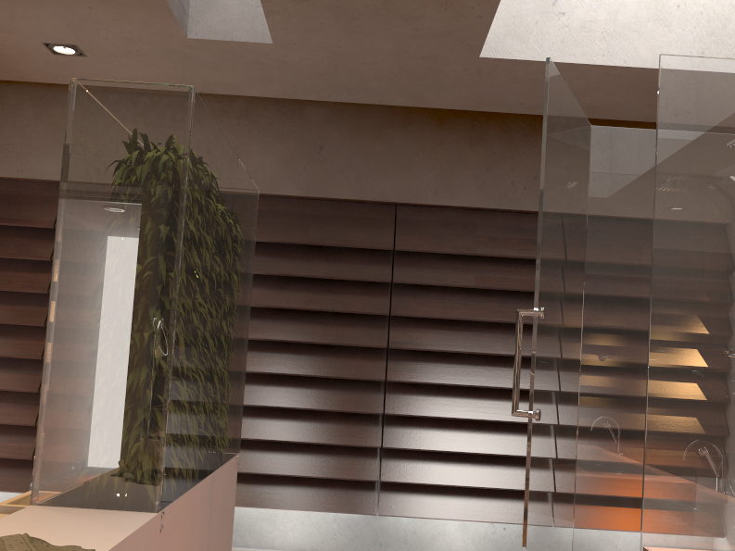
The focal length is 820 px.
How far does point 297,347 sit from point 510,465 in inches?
55.2

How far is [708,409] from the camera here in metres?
2.78

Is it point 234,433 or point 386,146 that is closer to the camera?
point 234,433

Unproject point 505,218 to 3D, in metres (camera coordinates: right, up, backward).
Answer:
(0.82, 0.34, -4.90)

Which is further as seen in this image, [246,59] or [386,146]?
[386,146]

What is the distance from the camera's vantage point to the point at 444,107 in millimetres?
4640

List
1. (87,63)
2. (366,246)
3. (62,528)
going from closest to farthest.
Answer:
(62,528) → (87,63) → (366,246)

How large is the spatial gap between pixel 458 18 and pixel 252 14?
1.02 m

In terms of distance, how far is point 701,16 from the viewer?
3.87m

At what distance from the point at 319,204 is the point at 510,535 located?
7.39 ft

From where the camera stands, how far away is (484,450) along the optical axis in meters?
4.63

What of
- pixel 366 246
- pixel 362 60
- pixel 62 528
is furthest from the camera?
pixel 366 246

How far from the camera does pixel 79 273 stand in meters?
2.30

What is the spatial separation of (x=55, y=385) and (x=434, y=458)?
2.83 meters

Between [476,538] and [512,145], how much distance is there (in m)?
2.32

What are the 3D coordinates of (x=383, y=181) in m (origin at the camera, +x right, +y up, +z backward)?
(0.09, 0.55, -4.87)

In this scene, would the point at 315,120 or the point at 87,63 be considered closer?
the point at 87,63

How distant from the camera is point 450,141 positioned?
4891 mm

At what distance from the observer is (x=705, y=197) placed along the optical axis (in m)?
2.86

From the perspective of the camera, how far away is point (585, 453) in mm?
3634

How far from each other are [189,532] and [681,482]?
5.43 feet

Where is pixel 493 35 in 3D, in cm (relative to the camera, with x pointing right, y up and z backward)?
(59, 112, -386)

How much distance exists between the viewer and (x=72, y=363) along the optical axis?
2.27m
